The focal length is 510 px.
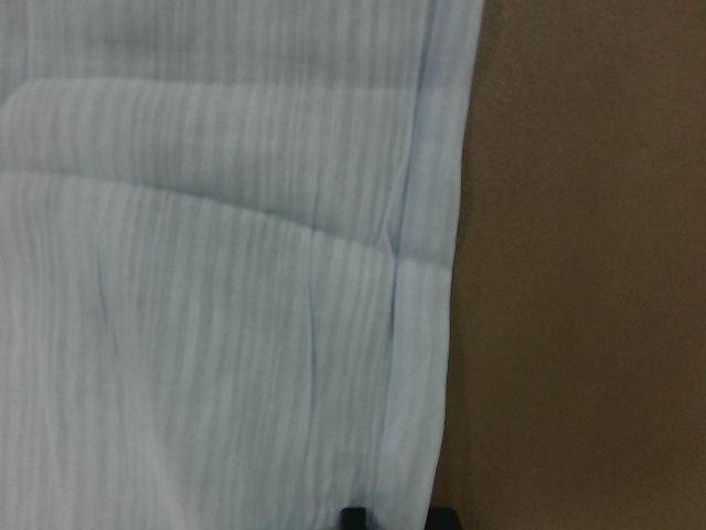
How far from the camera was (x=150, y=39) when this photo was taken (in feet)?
0.456

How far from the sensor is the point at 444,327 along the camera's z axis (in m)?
0.146

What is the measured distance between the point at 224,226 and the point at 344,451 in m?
0.073

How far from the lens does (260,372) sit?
144 mm

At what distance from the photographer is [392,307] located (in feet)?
0.475

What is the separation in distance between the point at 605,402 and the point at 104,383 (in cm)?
14.5

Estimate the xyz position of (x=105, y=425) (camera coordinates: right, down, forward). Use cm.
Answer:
(-7.1, 4.6, 14.6)

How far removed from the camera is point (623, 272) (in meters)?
0.147

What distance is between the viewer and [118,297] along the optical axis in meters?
0.141

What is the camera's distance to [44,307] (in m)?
0.143

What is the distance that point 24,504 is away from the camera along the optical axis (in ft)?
0.480

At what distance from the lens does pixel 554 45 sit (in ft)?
0.467

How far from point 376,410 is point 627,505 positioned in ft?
0.266

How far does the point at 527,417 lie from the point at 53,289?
0.140 meters

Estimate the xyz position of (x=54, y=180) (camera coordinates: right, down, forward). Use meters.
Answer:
(-0.083, -0.023, 0.141)

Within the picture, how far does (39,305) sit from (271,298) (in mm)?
65

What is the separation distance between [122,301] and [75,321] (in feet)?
0.050

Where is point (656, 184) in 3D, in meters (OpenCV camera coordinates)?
(0.086, -0.022, 0.145)
